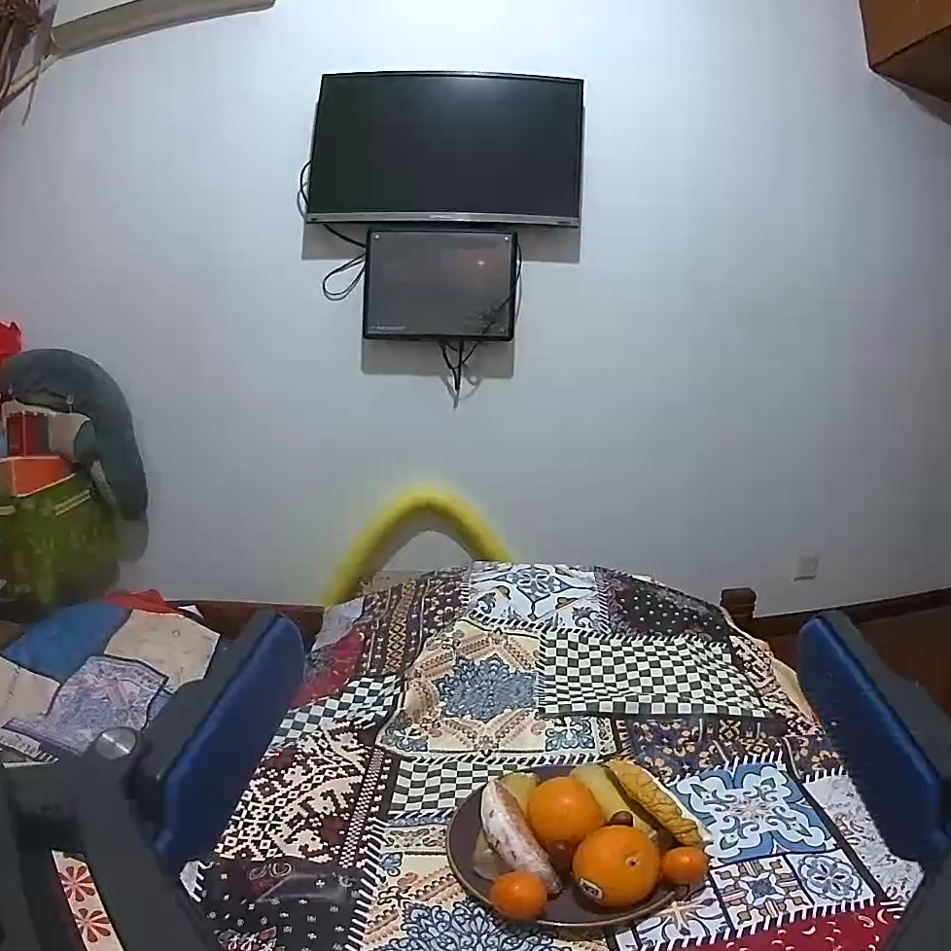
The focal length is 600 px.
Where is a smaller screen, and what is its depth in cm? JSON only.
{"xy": [440, 284], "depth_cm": 147.1}
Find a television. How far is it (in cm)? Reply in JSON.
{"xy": [444, 147], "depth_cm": 140.3}
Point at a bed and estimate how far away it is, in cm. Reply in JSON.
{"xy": [510, 676], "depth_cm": 69.3}
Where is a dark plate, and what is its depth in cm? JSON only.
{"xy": [591, 919], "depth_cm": 31.5}
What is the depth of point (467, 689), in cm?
65.4
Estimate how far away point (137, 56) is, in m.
1.24
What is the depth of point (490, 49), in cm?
142.8
